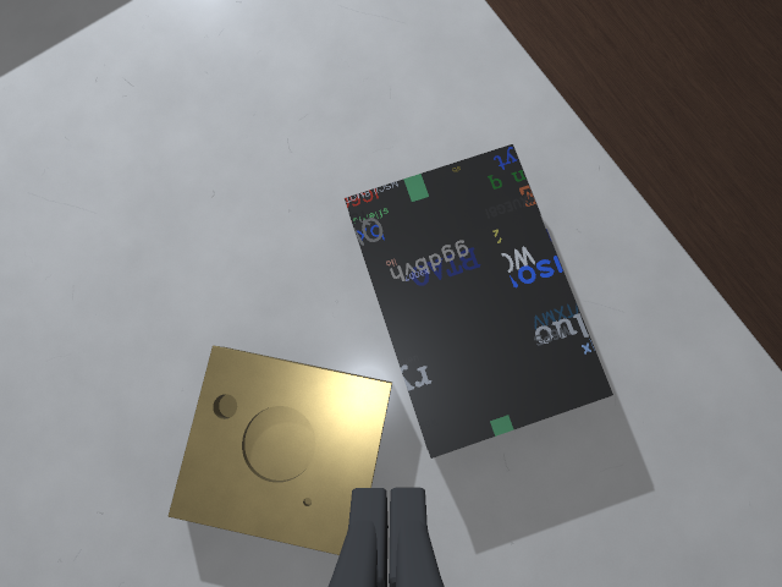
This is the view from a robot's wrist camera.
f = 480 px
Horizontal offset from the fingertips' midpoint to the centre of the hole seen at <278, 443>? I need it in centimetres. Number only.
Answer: 7.6
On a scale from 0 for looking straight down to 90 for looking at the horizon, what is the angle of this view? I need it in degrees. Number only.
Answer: 9
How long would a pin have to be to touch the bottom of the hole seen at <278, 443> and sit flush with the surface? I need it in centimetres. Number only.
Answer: 0.6
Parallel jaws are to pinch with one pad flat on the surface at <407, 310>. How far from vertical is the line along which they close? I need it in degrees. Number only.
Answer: 0
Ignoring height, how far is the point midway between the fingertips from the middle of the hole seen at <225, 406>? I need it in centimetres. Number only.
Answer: 10.8
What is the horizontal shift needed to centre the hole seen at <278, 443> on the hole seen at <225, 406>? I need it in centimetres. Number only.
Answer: 4.2
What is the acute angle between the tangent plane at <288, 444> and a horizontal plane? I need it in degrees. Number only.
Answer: 0
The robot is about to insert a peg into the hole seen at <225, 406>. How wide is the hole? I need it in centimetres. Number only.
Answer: 1.6
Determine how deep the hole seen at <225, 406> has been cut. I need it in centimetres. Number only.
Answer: 1.1
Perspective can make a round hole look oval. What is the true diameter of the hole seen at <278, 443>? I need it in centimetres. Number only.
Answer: 4.7
